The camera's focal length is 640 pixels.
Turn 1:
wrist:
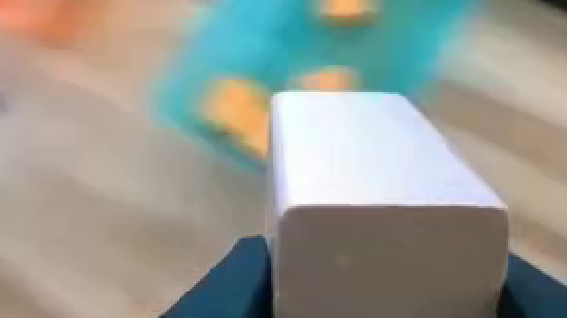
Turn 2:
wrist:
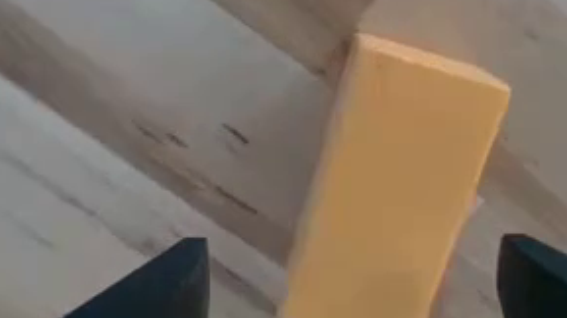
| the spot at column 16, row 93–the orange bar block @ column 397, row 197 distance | 4 inches |
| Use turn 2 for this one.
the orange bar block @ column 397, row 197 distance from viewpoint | 5 inches |
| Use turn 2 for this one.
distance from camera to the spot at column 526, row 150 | 6 inches |
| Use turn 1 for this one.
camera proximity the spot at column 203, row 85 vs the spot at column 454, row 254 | The spot at column 454, row 254 |
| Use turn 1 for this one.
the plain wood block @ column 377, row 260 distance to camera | 3 inches |
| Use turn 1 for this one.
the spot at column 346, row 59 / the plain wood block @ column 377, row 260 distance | 14 inches |
